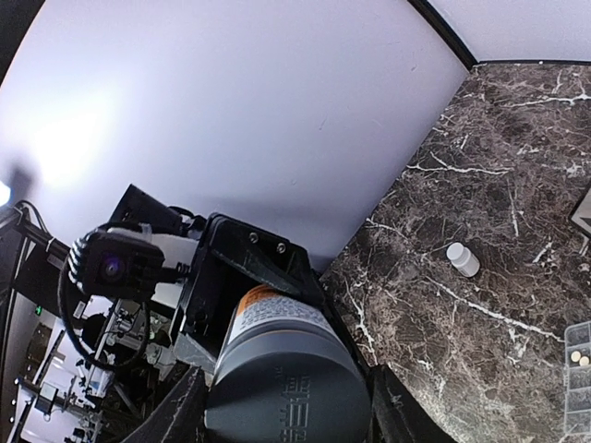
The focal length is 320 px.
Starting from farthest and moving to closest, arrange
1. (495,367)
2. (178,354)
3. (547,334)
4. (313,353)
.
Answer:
(495,367) → (547,334) → (178,354) → (313,353)

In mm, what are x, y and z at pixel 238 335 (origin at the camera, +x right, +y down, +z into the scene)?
(-15, 36, 96)

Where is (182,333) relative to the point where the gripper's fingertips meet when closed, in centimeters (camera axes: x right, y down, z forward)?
(-6.6, 1.8, 9.0)

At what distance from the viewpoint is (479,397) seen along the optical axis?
12.35 inches

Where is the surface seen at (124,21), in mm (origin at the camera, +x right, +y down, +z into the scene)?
(-347, -427, 519)

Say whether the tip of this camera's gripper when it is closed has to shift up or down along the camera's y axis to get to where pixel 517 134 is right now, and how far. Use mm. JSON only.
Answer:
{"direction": "up", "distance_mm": 214}

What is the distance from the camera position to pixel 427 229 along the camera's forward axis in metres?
0.561

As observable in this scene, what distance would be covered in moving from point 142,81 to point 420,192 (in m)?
0.636

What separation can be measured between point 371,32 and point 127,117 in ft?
1.935

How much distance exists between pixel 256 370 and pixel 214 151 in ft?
2.097

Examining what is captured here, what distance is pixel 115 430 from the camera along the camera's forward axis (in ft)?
8.000

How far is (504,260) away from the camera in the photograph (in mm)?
390

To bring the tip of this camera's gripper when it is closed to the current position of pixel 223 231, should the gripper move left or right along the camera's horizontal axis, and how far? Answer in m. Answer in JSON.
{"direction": "left", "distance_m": 0.038}

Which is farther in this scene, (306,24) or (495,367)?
(306,24)

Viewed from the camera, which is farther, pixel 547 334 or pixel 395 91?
pixel 395 91

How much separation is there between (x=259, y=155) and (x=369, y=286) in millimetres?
367

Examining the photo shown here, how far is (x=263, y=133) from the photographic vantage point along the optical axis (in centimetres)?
67.7

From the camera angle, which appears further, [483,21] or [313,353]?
[483,21]

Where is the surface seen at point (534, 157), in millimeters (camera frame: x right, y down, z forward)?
(417, -109, 413)

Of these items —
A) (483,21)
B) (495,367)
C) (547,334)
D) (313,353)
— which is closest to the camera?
(313,353)

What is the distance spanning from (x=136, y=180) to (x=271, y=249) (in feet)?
1.854

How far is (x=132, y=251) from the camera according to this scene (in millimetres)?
159

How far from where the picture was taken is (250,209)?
0.731 meters

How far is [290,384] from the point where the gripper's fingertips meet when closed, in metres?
0.021

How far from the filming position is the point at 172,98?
60.6cm

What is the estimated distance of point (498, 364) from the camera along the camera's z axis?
1.047 ft

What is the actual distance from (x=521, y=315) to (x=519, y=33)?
0.581 meters
